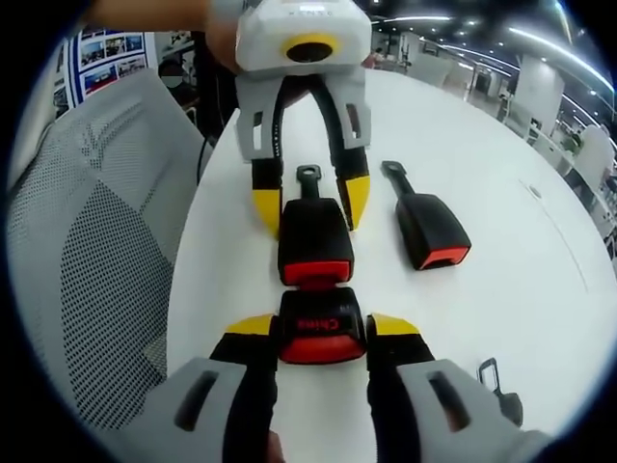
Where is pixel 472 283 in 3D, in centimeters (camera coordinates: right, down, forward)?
(14.5, 4.8, 14.3)

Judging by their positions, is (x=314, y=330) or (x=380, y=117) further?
(x=380, y=117)

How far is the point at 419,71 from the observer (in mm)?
1056

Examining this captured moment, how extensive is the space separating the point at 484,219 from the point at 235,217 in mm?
298

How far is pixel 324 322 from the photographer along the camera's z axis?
0.352ft

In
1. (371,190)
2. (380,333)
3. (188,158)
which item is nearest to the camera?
(380,333)

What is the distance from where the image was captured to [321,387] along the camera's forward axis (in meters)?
0.101

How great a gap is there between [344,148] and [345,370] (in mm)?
152

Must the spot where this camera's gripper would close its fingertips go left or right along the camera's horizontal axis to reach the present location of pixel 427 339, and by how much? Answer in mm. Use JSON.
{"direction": "right", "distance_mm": 77}

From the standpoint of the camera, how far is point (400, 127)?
36.9 cm

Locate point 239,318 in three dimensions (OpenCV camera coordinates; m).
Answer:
(-0.054, 0.063, 0.130)

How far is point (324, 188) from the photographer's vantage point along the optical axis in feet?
0.738

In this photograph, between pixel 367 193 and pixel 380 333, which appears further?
pixel 367 193

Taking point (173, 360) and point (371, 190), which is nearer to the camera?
point (173, 360)

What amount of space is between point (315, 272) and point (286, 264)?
2.0cm

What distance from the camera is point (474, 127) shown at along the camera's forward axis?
45.8 cm

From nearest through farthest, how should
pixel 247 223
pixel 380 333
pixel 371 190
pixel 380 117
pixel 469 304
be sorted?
pixel 380 333, pixel 469 304, pixel 247 223, pixel 371 190, pixel 380 117

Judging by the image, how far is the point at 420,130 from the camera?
1.214 ft

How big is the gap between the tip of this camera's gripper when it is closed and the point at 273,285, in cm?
4.7

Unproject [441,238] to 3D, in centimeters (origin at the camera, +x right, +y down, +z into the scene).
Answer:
(10.0, 0.6, 14.1)

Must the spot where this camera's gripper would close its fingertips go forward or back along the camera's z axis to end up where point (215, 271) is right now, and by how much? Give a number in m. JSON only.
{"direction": "forward", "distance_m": 0.030}

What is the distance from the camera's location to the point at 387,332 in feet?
0.279

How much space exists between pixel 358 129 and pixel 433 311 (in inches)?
5.85

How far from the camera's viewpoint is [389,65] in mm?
3055

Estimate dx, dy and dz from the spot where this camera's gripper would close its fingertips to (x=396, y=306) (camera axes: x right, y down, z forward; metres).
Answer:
(0.056, -0.006, 0.011)

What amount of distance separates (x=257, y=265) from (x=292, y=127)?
29.2 centimetres

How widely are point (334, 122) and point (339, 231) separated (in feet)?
0.257
